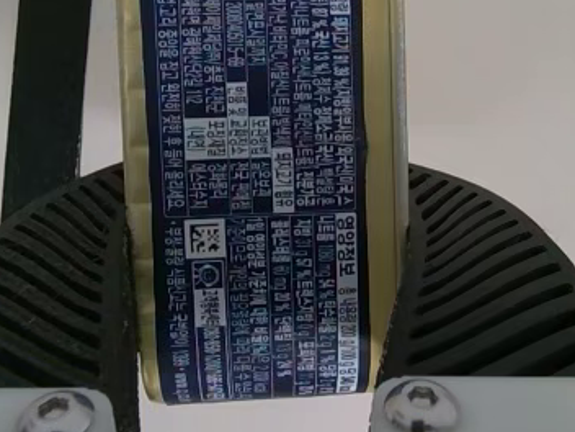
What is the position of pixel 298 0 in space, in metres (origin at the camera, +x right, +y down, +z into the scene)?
(0.002, -0.034, 0.100)

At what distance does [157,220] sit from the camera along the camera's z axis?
103mm

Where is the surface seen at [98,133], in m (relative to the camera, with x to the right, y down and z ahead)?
(-0.069, -0.030, 0.236)

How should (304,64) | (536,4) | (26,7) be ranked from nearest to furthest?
1. (304,64)
2. (26,7)
3. (536,4)

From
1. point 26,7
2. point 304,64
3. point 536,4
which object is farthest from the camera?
point 536,4

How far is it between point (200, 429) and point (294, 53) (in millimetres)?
199

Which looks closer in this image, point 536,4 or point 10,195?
point 10,195

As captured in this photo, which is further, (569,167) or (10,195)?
(569,167)

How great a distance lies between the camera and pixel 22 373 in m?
0.077

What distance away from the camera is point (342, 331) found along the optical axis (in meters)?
0.107

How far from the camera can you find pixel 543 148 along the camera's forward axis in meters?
0.271

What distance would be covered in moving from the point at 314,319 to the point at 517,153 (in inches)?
7.57

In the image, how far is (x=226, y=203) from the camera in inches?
4.07

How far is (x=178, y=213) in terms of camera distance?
103 mm

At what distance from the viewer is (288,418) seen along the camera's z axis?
0.878 ft

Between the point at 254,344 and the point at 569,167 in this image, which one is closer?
the point at 254,344

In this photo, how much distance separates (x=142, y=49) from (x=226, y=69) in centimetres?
1.3

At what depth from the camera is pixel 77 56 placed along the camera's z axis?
0.759ft

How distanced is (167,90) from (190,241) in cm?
2.4

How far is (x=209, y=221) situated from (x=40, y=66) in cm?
15.6

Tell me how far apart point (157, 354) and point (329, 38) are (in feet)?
0.190

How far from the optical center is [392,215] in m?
0.104

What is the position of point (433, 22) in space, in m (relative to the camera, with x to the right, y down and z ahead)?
(0.060, -0.079, 0.257)
